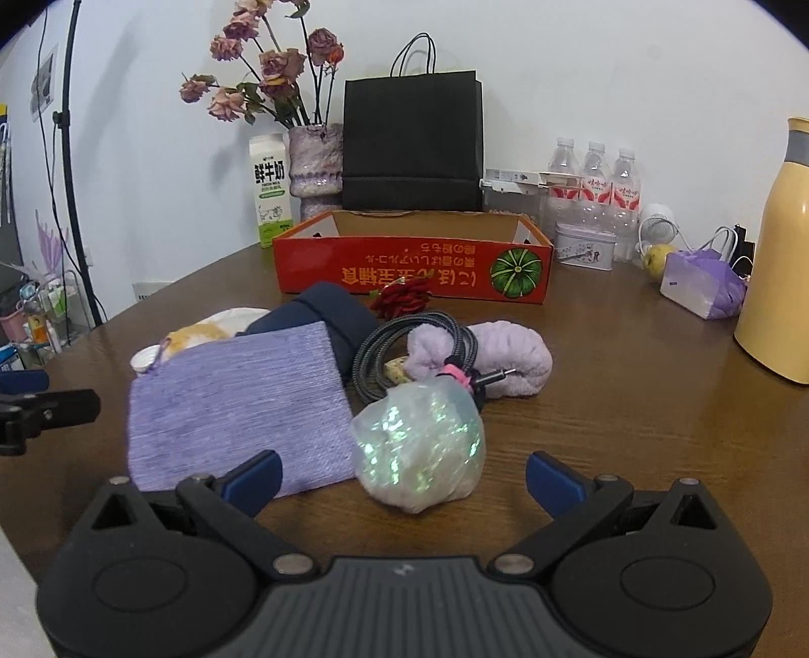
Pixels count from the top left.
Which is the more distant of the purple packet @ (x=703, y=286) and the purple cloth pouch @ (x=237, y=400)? purple packet
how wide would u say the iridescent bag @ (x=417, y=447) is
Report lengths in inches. 2.4
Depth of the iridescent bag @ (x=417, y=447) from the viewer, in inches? 6.1
